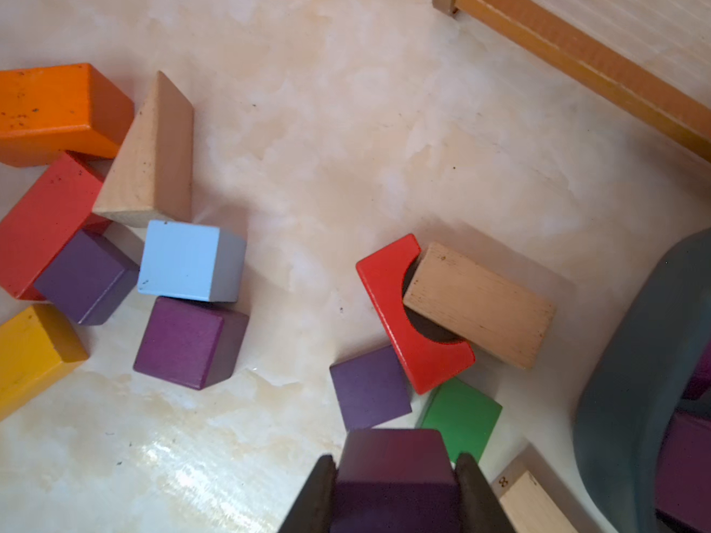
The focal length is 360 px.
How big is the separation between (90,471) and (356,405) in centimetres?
12.7

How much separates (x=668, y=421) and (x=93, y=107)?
0.247 metres

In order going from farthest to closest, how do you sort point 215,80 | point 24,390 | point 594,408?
point 215,80 → point 24,390 → point 594,408

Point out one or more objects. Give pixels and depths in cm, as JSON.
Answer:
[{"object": "red wooden arch block", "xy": [404, 326], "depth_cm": 15.1}, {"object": "loose purple cube", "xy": [369, 387], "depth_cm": 16.1}, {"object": "green wooden block", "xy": [460, 416], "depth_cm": 15.7}, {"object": "long pale wooden plank", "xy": [554, 529], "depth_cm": 14.9}, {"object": "plain tan cuboid", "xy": [479, 301], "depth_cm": 14.9}, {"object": "small matte dark-purple wooden brick", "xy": [396, 495], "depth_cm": 7.8}]

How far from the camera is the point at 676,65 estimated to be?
7.30 inches

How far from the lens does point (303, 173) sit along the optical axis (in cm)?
19.1

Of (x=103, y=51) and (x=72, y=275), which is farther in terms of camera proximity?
(x=103, y=51)

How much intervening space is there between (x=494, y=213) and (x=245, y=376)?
0.145 m

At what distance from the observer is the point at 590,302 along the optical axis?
0.570 feet

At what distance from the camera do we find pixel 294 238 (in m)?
0.187

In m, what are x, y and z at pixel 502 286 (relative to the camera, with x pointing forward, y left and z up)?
(0.149, -0.063, -0.008)

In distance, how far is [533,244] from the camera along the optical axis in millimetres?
179

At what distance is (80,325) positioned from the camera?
18.8 cm

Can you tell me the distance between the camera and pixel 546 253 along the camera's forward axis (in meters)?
0.178

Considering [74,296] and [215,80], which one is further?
[215,80]

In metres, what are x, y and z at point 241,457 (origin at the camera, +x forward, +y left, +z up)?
(0.176, 0.052, -0.083)

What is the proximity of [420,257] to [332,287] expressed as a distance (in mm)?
48

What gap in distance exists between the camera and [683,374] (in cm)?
10.5
